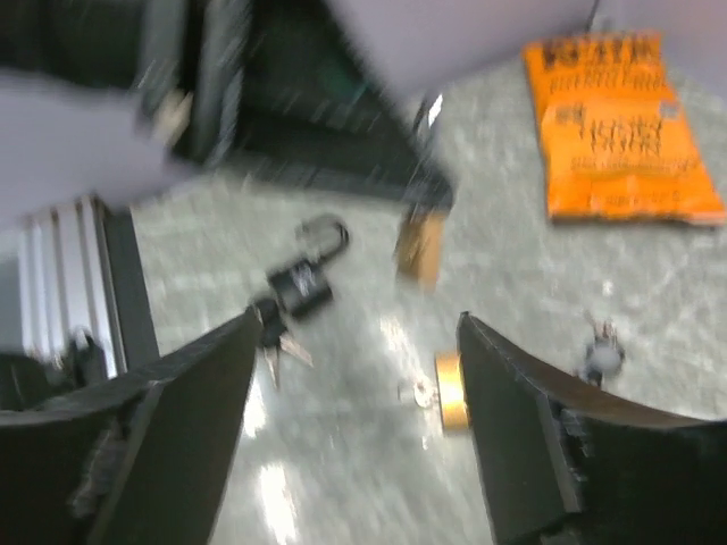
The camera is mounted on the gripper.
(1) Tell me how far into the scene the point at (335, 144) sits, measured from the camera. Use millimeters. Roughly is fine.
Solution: 147 millimetres
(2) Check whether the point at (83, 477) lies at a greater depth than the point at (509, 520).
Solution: no
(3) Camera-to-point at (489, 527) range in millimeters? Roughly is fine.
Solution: 352 millimetres
